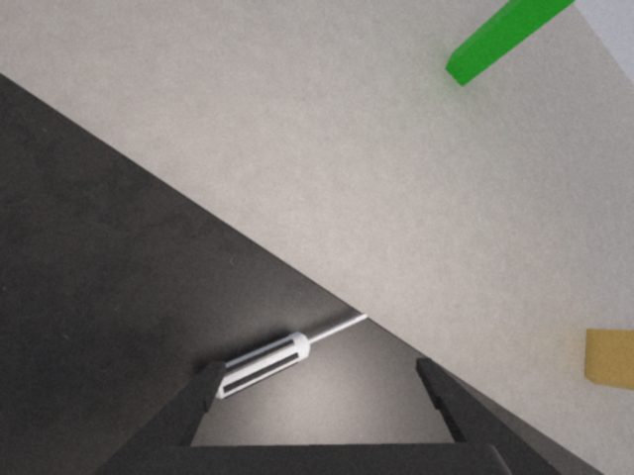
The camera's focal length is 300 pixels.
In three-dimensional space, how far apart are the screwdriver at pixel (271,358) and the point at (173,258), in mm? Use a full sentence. The distance separating the screwdriver at pixel (271,358) and the point at (173,258) is roughly 84 mm.
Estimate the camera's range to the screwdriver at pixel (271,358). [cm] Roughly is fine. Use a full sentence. Looking through the camera, the screwdriver at pixel (271,358) is about 17 cm away.
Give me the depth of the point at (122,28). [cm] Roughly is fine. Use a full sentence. The distance from the camera to the point at (122,28) is 93 cm.
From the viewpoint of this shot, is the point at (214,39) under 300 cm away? Yes.
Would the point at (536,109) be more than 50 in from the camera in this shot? Yes.
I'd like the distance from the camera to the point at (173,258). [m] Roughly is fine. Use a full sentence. Looking through the camera, the point at (173,258) is about 0.18 m away.
